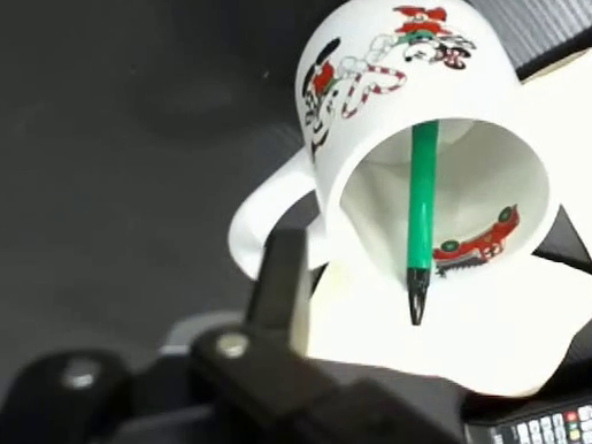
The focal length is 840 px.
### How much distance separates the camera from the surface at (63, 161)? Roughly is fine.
About 42 centimetres from the camera.

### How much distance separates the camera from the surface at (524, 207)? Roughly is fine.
About 33 centimetres from the camera.

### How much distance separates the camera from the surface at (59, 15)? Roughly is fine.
About 37 centimetres from the camera.

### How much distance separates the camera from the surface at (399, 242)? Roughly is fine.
About 36 centimetres from the camera.

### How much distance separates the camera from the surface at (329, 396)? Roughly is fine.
About 10 centimetres from the camera.

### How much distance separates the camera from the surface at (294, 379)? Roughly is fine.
About 11 centimetres from the camera.

